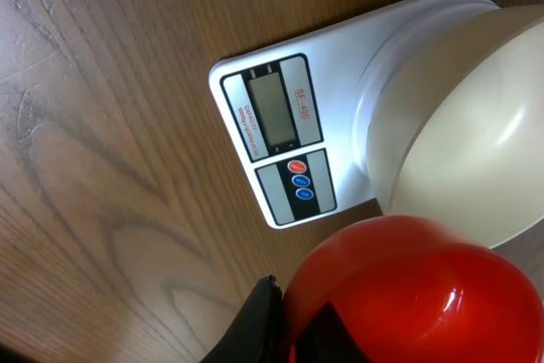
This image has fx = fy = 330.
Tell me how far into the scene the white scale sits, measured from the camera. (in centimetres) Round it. It's 21 cm away.
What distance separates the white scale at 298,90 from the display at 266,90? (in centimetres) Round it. Just about 2 cm.
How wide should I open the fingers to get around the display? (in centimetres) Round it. My estimate is 2 cm.
